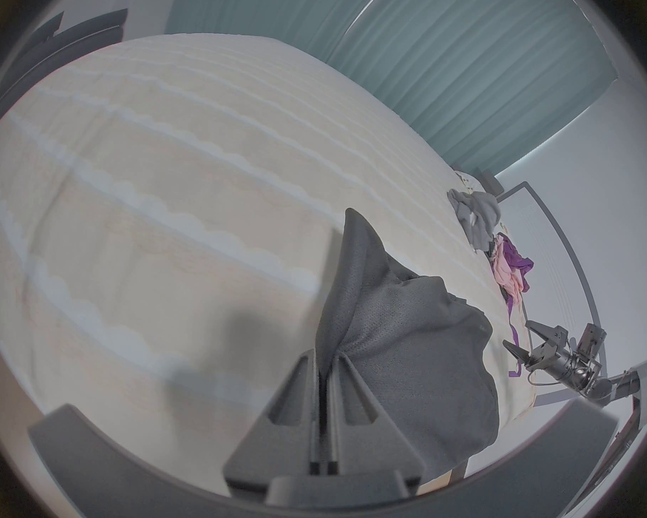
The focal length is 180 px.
1. From the camera, how far is the point at (460, 200)? Reply in plain English.
About 49.6 cm from the camera.
2. From the camera, how far is the point at (322, 236)? Reply in plain English.
About 15.2 cm from the camera.
3. From the camera, how far is the point at (234, 277)? Reply in plain English.
About 10.3 cm from the camera.
4. From the camera, how far is the point at (303, 137)? Reply in plain English.
About 20.5 cm from the camera.
5. From the camera, how far is the point at (323, 203)? Reply in plain English.
About 17.0 cm from the camera.
6. From the camera, how far is the point at (408, 232)? Reply in plain English.
About 23.8 cm from the camera.
